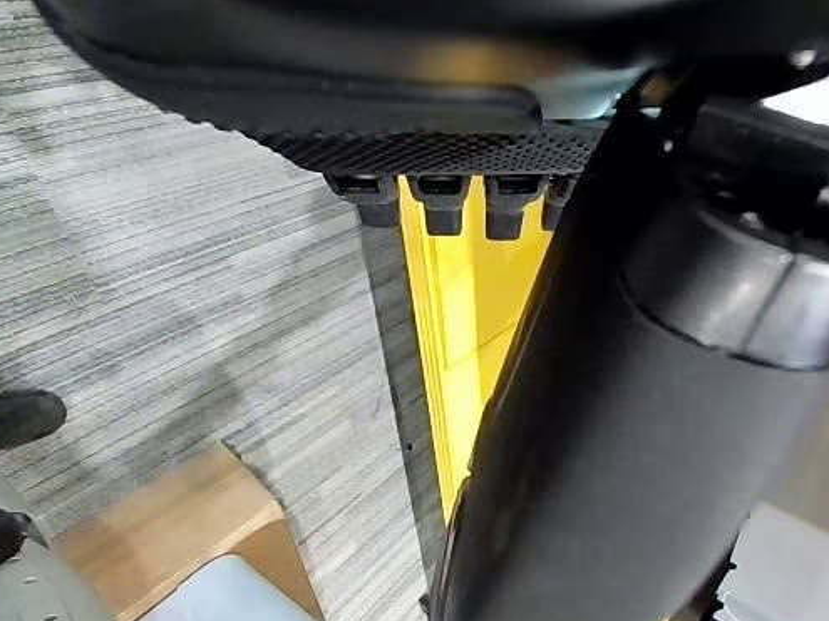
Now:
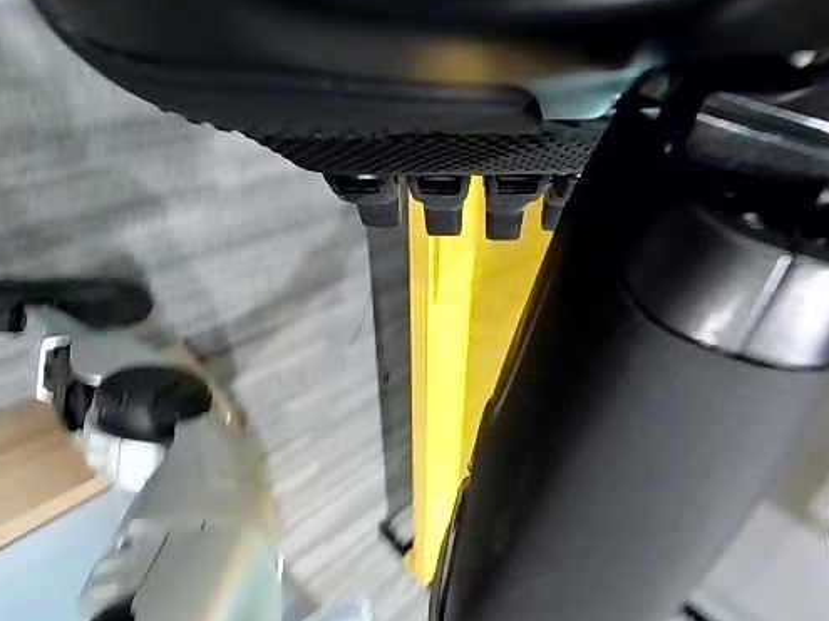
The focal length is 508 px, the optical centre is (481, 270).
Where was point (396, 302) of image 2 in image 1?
[410, 372]
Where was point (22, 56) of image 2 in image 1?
[70, 214]
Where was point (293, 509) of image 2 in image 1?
[336, 592]
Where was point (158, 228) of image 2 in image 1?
[192, 341]
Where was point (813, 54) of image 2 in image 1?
on the gripper
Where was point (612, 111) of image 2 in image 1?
on the gripper
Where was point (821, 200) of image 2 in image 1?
on the gripper
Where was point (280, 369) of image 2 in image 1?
[310, 453]
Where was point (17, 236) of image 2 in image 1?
[72, 368]
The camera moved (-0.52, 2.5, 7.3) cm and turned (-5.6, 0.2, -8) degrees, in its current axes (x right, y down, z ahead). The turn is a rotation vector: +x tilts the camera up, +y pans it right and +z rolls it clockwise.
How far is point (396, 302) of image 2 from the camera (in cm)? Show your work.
Match in image 1: (410, 372)
Lens distortion: small
Without the rotation = (410, 372) rotated by (5.6, -0.2, 8) degrees = (399, 311)
Shift in y = 311 - 302 = 9 px, too small to triangulate
Depth by eye: about 97.6 cm
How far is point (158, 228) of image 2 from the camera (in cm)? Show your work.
Match in image 1: (192, 341)
Lens distortion: small
Without the rotation = (192, 341) rotated by (5.6, -0.2, 8) degrees = (187, 250)
Shift in x = 187 - 158 = 29 px
Pixels from centre = 187 - 481 = -294 px
Depth = (focal length * move right - pixels from centre * move ahead) / shift = (508 * (-0.52) - (-294) * 7.3) / 29 = (-264.16 - (-2146.2)) / 29 = 1882.04 / 29 = 64.9 cm
